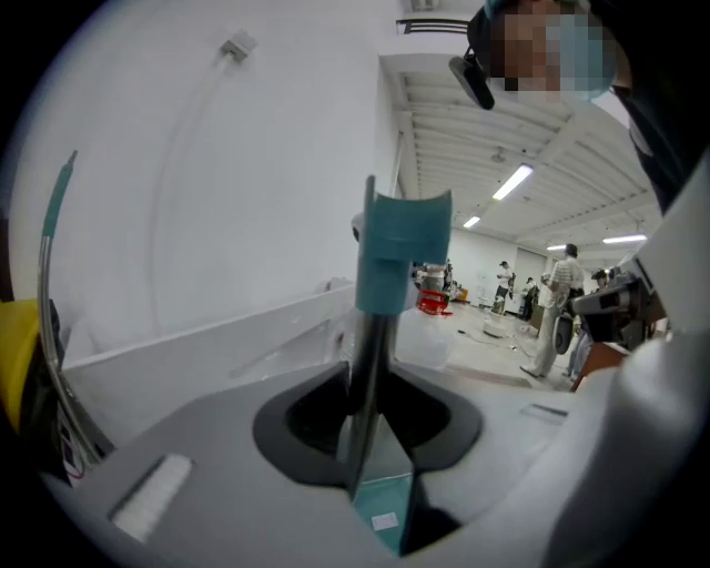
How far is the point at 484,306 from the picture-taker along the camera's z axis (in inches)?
186.46

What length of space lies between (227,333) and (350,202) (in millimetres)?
1013

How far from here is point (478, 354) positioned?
6.044 feet

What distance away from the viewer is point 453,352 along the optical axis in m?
1.866

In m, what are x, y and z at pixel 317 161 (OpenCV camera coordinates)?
(-0.184, -0.545, 0.654)

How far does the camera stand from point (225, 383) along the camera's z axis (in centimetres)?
26.7

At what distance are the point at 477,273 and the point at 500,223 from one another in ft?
5.814

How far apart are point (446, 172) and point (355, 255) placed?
2895 mm

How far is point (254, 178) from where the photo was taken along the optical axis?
0.424m

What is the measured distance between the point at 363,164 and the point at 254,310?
1162 millimetres

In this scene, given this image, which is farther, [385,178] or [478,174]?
[478,174]

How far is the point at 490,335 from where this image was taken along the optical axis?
8.380ft

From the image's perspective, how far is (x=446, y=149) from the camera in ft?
6.651

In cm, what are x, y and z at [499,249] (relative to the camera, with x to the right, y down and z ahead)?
(485.3, -109.4, 467.3)

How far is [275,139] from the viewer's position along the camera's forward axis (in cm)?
43.0

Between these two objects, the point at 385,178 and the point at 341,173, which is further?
the point at 385,178

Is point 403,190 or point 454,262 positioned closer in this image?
point 403,190

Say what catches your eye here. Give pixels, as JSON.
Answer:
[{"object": "teal grip", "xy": [405, 250]}, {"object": "rod", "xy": [365, 356]}, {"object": "pan", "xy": [382, 505]}]
